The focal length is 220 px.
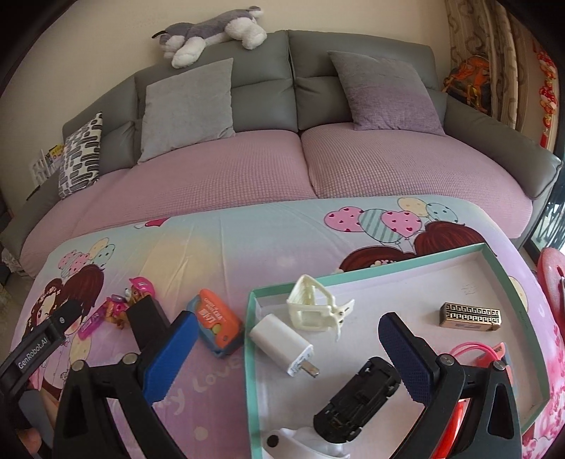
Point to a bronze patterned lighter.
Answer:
[469,316]

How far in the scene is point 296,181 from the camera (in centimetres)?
44.2

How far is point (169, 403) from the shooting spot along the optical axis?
148mm

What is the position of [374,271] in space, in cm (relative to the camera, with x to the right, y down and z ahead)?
(8.6, 2.1, 19.8)

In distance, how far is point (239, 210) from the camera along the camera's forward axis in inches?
13.61

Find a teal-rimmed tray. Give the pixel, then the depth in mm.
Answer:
(374, 272), 199 mm

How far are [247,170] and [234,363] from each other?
41.3cm

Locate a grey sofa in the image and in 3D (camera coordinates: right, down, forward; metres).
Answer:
[290,71], at (0.016, -0.794, 0.727)

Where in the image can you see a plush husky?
(211, 31)

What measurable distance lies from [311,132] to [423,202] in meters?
0.569

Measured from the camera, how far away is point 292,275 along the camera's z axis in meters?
0.241

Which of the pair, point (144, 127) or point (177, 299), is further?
point (144, 127)

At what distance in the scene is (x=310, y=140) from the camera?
663mm

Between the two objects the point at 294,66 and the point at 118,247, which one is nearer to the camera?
the point at 118,247

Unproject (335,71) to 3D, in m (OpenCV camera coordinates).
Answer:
(0.208, -0.755, 0.673)

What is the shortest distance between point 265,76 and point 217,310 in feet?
3.120

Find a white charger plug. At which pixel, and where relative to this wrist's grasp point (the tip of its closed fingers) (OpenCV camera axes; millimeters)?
[284, 344], offset (-3, 32, 16)

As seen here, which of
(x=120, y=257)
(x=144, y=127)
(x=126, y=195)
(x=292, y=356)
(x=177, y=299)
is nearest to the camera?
(x=292, y=356)

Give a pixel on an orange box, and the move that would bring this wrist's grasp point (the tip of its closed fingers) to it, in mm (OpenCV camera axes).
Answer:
(215, 323), offset (-68, 33, 60)

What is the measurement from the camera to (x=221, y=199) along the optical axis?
1.331 ft

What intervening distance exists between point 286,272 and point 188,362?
0.147 m

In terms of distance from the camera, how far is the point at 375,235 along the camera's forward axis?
0.268 metres

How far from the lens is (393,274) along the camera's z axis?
204 millimetres
